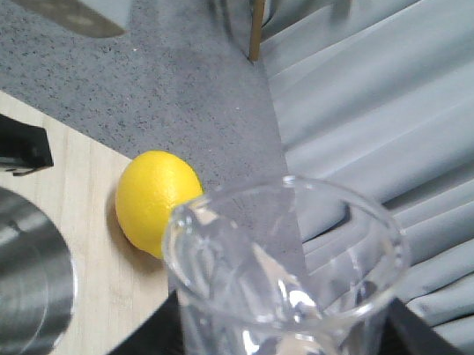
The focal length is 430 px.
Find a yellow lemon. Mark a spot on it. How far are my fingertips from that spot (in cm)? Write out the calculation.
Where the fingertips would meet: pixel (286, 313), depth: about 11.7 cm
Yellow lemon: pixel (159, 202), depth: about 30.7 cm
Forward = object depth - fingertip depth = 30.7 - 11.7 = 19.0 cm
Right of the fingertips: about -9.0 cm
Down from the fingertips: about -2.8 cm
Total distance = sqrt(forward^2 + right^2 + down^2) = sqrt(19.0^2 + (-9.0)^2 + (-2.8)^2) = 21.2 cm
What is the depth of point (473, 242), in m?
0.543
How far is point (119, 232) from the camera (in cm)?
33.3
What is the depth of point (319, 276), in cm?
11.4
